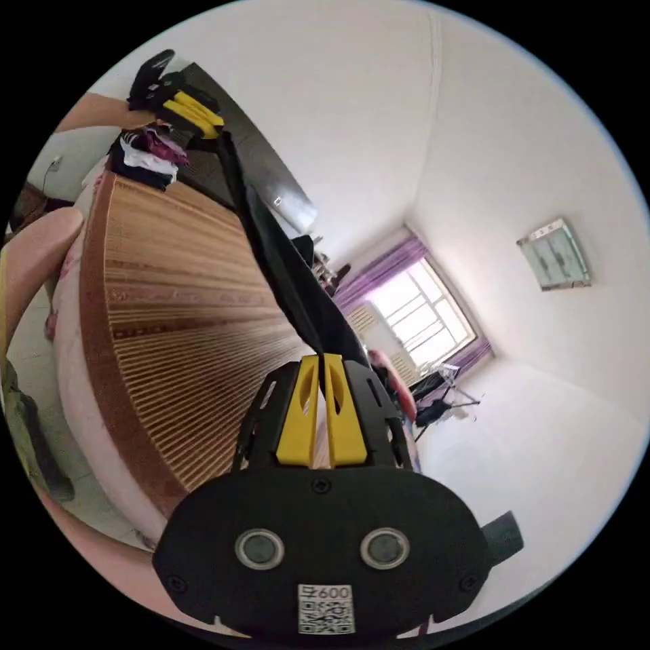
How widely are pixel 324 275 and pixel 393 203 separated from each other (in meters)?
2.226

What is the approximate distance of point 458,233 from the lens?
309.9 centimetres

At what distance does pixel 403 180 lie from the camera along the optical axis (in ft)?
9.153

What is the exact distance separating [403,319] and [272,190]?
15.088ft

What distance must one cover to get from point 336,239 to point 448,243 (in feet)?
8.580

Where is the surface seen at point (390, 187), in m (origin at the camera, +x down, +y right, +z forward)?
(-2.496, 1.182, 2.870)

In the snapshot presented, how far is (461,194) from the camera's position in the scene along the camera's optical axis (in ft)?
7.510

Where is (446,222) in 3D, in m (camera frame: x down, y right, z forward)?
(-2.162, 2.517, 3.225)

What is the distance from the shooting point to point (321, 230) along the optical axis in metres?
3.071

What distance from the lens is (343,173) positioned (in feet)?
6.728

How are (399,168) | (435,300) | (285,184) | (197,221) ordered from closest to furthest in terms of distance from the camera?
(197,221) < (285,184) < (399,168) < (435,300)

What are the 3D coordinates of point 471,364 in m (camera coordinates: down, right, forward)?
(1.087, 4.169, 4.470)

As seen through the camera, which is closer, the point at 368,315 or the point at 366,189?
the point at 366,189

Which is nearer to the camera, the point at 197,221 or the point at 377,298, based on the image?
the point at 197,221

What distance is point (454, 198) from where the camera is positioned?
252.5cm

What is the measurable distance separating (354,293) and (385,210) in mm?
2284

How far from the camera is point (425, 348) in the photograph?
504.1cm

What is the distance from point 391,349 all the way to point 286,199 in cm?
450.0

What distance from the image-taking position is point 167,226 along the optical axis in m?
0.558

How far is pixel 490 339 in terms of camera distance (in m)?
4.135

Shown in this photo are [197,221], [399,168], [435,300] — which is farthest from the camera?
[435,300]

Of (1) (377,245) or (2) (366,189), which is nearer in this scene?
(2) (366,189)

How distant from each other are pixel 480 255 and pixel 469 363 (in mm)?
3091
